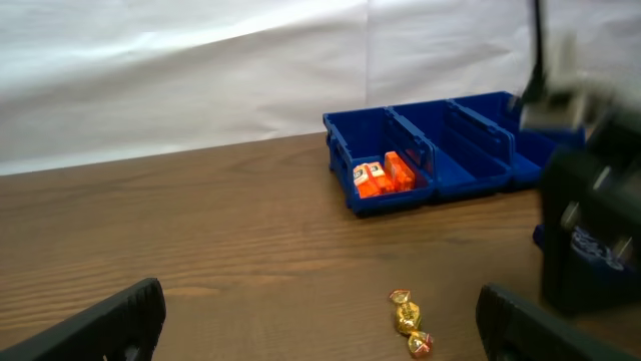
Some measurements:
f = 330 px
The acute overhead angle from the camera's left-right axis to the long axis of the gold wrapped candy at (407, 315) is 80°.
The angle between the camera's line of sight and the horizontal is 32°.
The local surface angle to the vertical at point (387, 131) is 1°.
